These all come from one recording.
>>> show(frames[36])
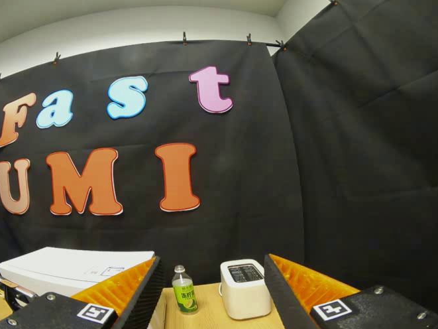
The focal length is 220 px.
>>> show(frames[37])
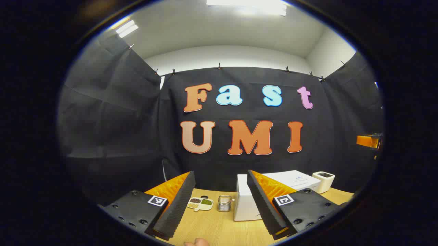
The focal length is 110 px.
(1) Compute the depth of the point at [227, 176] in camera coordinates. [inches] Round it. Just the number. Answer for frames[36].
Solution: 34
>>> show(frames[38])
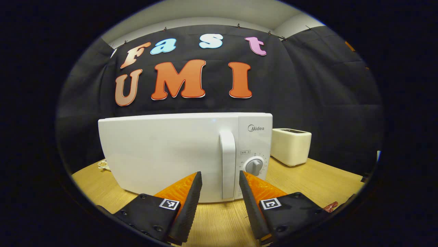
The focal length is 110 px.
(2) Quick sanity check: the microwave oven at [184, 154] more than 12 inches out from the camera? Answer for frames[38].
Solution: Nope.
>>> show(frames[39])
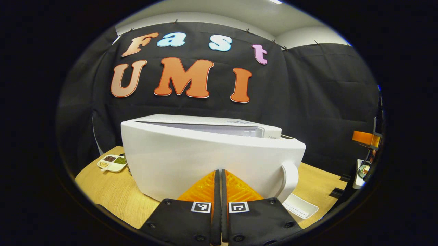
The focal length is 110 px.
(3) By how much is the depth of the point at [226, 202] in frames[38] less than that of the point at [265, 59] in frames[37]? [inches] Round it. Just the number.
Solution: 48
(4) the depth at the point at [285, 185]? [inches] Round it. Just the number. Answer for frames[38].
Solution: 10
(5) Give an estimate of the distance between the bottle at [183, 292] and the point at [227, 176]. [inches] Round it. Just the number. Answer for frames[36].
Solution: 21
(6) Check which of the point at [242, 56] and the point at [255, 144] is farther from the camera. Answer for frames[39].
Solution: point at [242, 56]
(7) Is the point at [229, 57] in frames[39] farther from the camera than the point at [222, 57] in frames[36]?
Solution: Nope.
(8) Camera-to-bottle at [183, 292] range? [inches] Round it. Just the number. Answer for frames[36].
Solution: 20
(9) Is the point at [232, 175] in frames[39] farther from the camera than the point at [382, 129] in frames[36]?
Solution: Nope.
